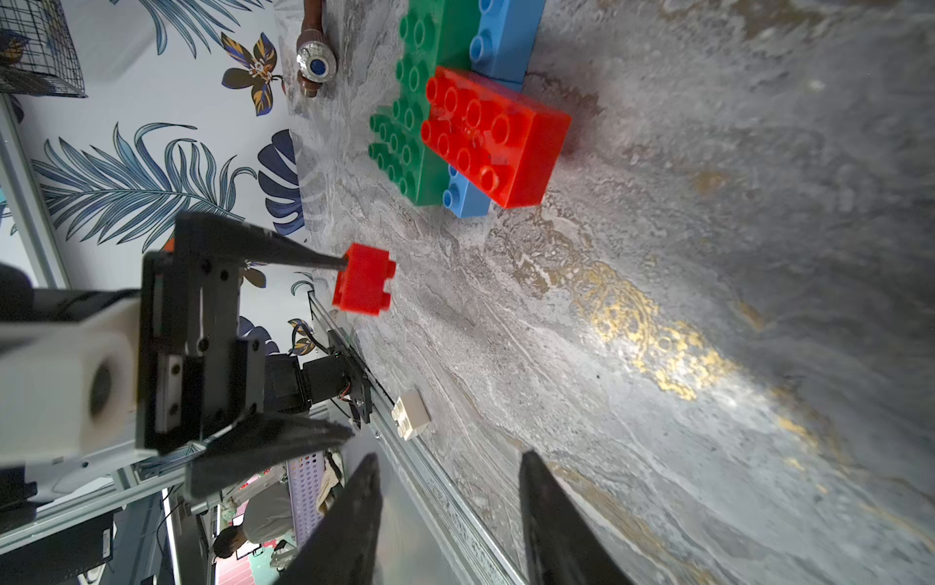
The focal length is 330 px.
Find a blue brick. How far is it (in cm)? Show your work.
Location: (501, 45)
Edges: (478, 31), (534, 42)
Apparent span = √((534 − 478)² + (42 − 31)²) = 57 px
Real span ≈ 2.4 cm
Depth = focal length × real span / apparent span = 330 × 2.4 / 57 = 13.9 cm
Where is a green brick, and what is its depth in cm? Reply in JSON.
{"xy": [414, 167], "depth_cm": 17.2}
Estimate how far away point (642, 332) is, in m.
0.125
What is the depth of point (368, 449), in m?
0.513
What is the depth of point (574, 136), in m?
0.134
